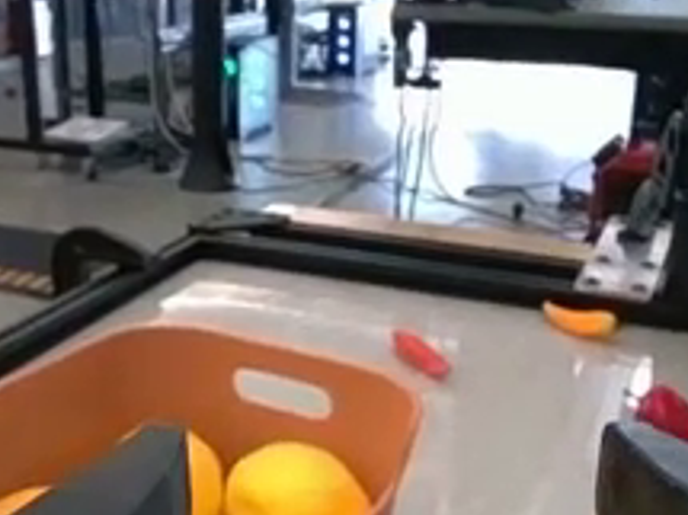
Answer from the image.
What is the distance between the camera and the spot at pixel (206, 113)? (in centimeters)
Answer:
436.5 cm
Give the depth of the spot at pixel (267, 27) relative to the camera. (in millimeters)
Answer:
5007 mm
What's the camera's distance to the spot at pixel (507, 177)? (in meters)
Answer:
4.240 m
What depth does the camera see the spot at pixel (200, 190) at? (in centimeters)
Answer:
435.5 cm
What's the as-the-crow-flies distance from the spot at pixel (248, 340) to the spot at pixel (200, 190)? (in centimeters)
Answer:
397.5 cm
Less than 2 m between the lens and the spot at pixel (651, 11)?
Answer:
yes
